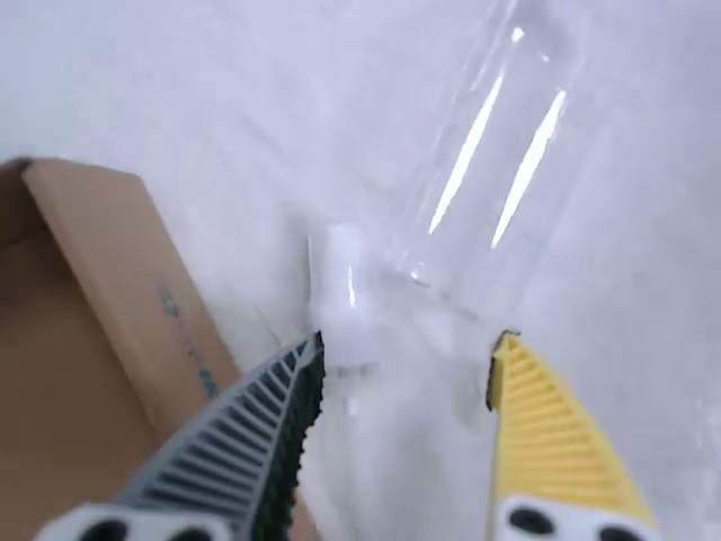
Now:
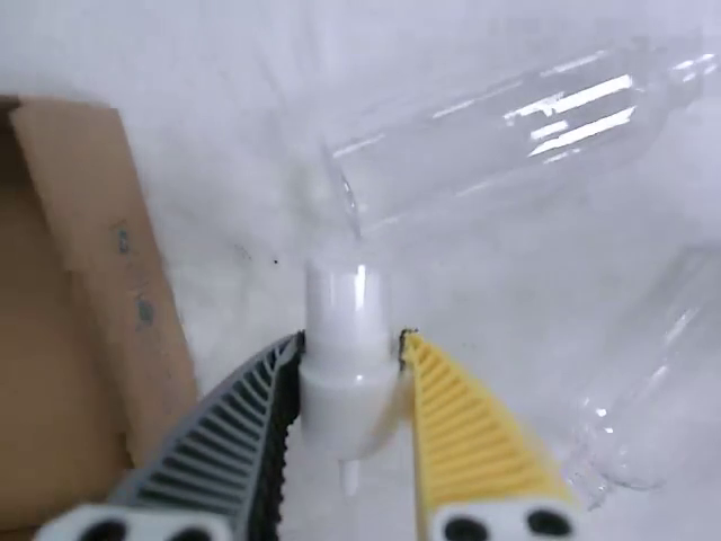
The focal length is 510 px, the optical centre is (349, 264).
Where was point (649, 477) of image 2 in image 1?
out of view
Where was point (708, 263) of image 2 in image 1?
out of view
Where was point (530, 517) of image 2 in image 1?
on the gripper
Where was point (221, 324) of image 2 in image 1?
hidden
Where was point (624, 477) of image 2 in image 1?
out of view
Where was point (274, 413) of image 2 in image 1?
on the gripper
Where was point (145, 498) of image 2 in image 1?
on the gripper
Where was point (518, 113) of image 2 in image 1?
moved
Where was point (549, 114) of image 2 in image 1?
moved
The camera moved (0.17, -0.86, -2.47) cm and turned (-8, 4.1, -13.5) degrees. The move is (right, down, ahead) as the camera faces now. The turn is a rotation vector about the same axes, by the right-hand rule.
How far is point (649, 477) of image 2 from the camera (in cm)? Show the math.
Same point in image 1: out of view, so can't triangulate
Estimated depth ≈ 20.4 cm
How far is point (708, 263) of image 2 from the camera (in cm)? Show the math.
Same point in image 1: out of view, so can't triangulate
Estimated depth ≈ 18.1 cm
